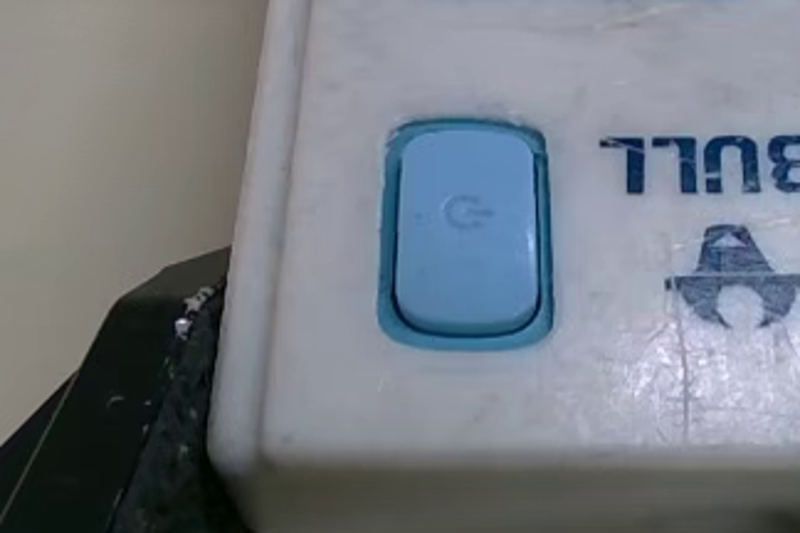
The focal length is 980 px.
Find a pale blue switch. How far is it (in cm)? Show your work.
Position in the image: (467, 235)
Endpoints: (398, 230), (539, 230)
Span in pixels = 539 - 398 = 141 px
Real span ≈ 1.1 cm
Depth = focal length · real span / span in pixels = 980 · 1.1 / 141 = 7.6 cm
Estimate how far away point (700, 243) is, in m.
0.076
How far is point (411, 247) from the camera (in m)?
0.075
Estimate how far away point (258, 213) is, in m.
0.078
